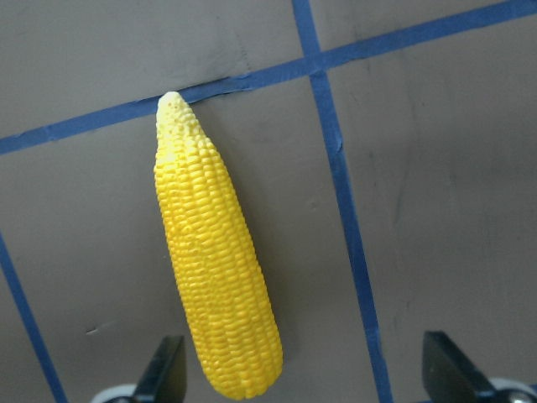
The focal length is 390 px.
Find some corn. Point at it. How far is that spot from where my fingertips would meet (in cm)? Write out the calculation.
Where the fingertips would meet: pixel (300, 342), depth ≈ 16.0 cm
Corn: pixel (219, 276), depth ≈ 22.0 cm
Forward = object depth - fingertip depth = 22.0 - 16.0 = 6.0 cm
Right of the fingertips ≈ -4.2 cm
Down from the fingertips ≈ -1.5 cm
Total distance = sqrt(forward^2 + right^2 + down^2) = sqrt(6.0^2 + (-4.2)^2 + (-1.5)^2) = 7.5 cm
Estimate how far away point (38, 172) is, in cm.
26.2
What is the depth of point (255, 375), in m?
0.23
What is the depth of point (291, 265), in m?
0.26
